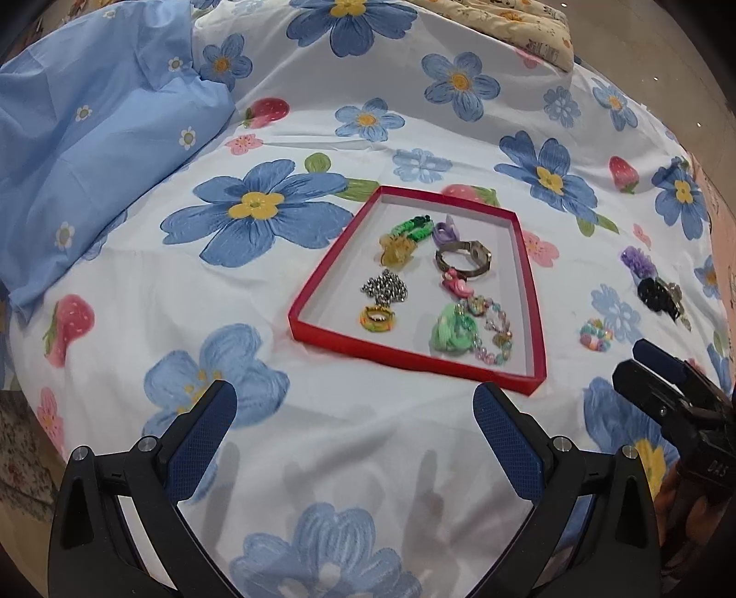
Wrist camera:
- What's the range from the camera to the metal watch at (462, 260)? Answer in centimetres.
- Around 32.0 centimetres.
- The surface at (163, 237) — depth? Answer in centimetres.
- Around 32.2 centimetres.
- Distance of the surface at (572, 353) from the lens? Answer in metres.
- Around 0.218 metres.
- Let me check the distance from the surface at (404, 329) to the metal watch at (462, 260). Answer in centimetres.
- Around 13.4 centimetres.
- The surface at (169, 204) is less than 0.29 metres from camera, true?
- Nope.
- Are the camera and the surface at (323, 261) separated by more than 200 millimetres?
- Yep.
